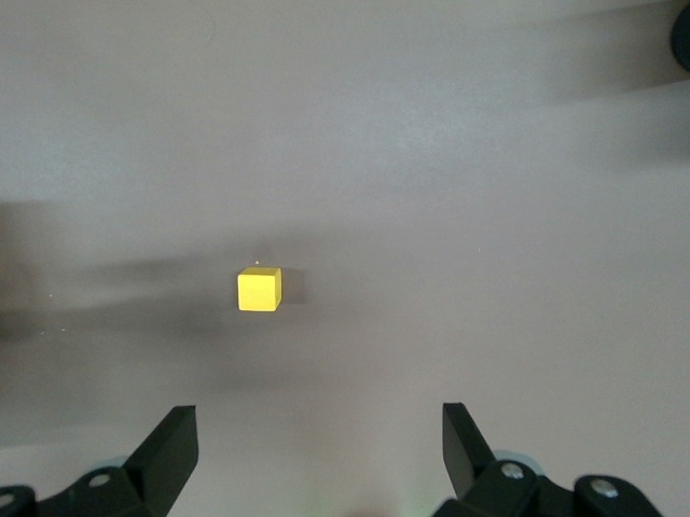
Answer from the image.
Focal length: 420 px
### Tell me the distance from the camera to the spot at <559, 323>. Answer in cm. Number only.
59.4

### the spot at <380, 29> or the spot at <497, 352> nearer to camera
spot at <380, 29>

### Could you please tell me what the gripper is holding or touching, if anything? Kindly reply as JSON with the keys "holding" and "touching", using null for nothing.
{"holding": null, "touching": null}

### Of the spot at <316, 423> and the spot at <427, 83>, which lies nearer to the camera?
spot at <427, 83>

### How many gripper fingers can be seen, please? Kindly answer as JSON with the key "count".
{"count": 2}

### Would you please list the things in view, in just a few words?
Yellow block, black gripper fingers, grey surface, dark rounded object at the corner.

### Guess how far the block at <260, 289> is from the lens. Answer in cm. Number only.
54.0

